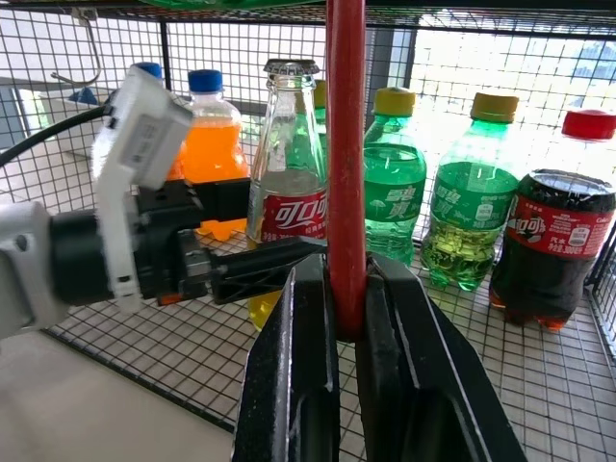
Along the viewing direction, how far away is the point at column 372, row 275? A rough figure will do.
8 cm
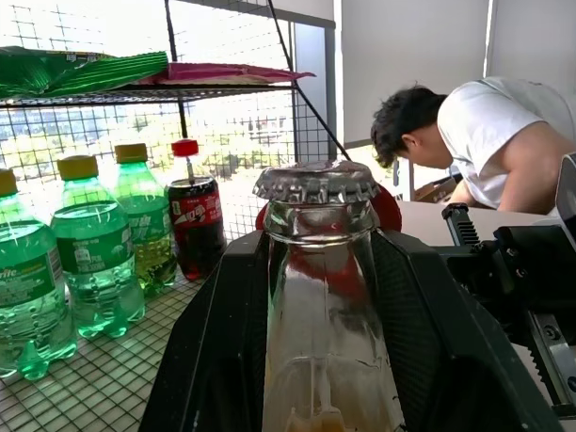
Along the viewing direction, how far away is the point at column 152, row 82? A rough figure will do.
25 cm
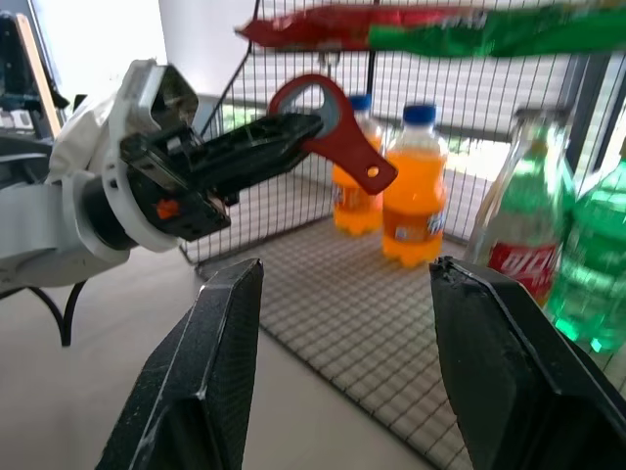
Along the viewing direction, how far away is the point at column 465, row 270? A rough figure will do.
8 cm
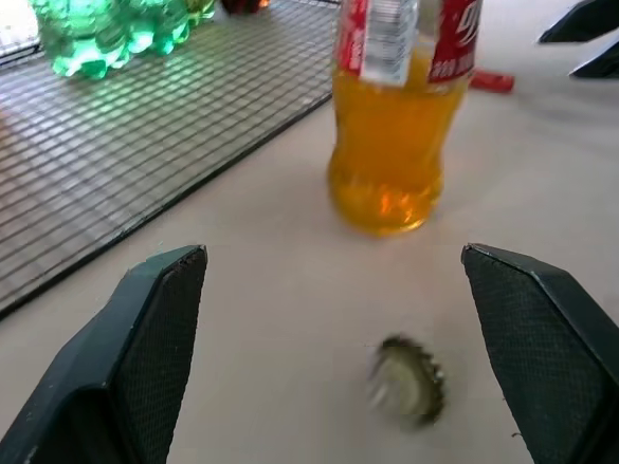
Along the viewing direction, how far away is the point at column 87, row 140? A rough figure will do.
27 cm
